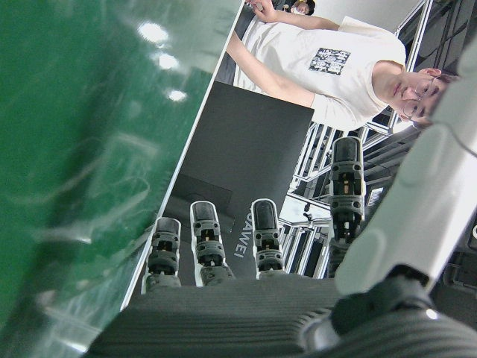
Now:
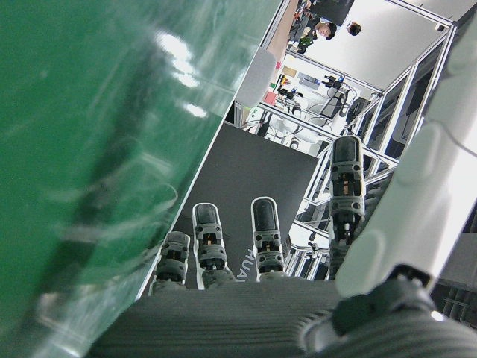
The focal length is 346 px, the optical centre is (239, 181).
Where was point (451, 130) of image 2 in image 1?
moved
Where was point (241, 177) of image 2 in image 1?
[237, 134]
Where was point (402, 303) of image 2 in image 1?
on the gripper
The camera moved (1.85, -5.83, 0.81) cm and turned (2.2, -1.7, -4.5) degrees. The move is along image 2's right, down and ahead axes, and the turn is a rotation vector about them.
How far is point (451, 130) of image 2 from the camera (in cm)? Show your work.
In image 1: it moved, so can't triangulate
Depth by eye ≈ 6.9 cm
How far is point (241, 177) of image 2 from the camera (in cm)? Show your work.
In image 1: (237, 134)
Lens distortion: small
With the camera's turn undone = (237, 134) rotated by (-2.2, 1.7, 4.5) degrees = (250, 148)
Disparity in y = 148 − 177 = -29 px
Pixels from centre = 148 − 181 = -33 px
Depth = (focal length × move down − pixels from centre × move ahead) ÷ disparity = (346 × (-5.83) − (-33) × 0.81) ÷ (-29) = (-2017.18 − (-26.73)) ÷ (-29) = -1990.45 ÷ (-29) = 68.6 cm
